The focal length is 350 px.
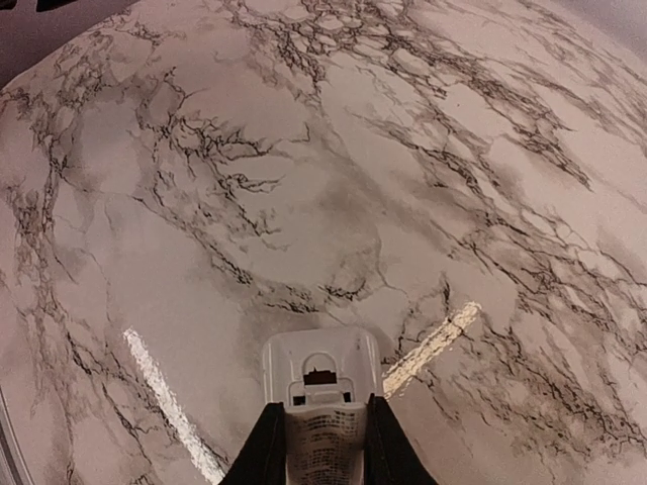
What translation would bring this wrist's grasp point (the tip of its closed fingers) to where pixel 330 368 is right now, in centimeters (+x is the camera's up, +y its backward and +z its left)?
(0.3, -3.2, -0.3)

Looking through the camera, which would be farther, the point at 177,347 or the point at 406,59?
the point at 406,59

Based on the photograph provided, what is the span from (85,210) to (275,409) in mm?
192

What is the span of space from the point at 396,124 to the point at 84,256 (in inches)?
8.38

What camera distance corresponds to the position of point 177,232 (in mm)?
184

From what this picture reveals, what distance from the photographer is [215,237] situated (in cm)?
18.1

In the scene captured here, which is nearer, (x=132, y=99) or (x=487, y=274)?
(x=487, y=274)

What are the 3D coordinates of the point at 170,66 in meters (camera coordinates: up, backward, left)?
(0.154, -0.265, 0.129)

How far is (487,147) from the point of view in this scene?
0.20m

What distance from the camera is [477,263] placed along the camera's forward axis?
16.5cm

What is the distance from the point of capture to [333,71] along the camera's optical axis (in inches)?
9.52

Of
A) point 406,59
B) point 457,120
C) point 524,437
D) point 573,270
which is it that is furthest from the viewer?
point 406,59

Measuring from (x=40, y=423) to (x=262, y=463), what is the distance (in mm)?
167

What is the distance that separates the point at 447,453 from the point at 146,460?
0.452 ft

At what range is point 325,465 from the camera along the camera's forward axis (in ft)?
0.29

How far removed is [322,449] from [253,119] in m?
0.20

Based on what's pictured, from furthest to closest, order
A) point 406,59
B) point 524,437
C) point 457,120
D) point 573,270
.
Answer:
point 406,59 → point 457,120 → point 573,270 → point 524,437

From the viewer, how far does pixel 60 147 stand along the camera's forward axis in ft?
0.76

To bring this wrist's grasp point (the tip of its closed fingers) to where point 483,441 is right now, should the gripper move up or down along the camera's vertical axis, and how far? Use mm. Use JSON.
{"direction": "down", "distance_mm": 38}

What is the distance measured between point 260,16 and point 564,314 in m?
0.35

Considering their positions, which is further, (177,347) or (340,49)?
(340,49)

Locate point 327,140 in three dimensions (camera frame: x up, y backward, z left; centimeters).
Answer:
(6.1, -20.8, -0.7)

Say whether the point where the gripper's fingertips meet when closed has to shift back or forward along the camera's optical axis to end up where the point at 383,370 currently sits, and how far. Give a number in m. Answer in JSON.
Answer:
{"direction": "forward", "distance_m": 0.051}

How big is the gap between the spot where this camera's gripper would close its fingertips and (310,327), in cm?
6.3

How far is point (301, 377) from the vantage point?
12.5 cm

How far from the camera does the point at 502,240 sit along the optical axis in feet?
0.56

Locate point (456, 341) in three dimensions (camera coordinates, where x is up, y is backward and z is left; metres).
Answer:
(-0.047, -0.148, -0.065)
